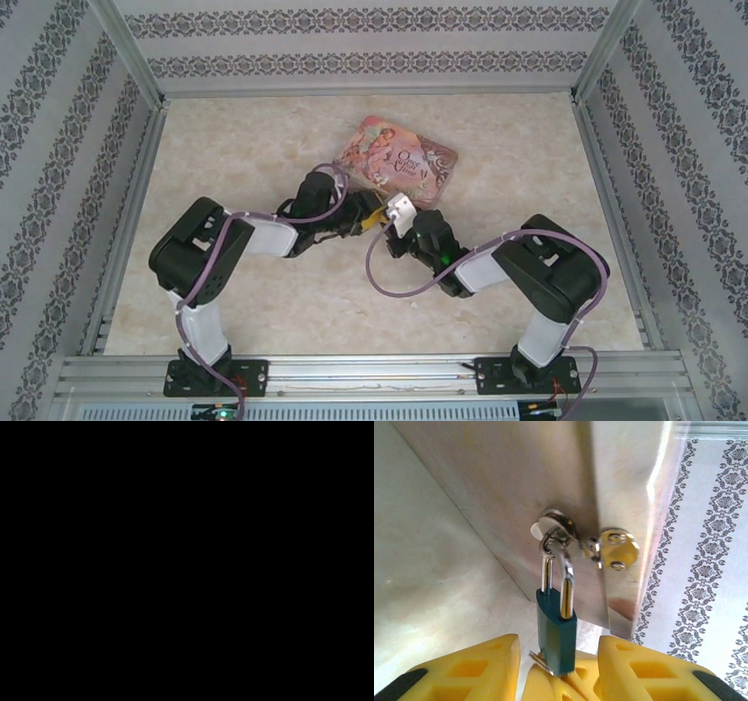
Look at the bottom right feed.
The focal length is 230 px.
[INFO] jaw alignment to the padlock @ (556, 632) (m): left by 0.001, up by 0.014
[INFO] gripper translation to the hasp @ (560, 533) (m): right by 0.000, up by 0.048, forward by 0.002
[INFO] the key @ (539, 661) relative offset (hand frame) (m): left by 0.009, down by 0.011, forward by 0.002
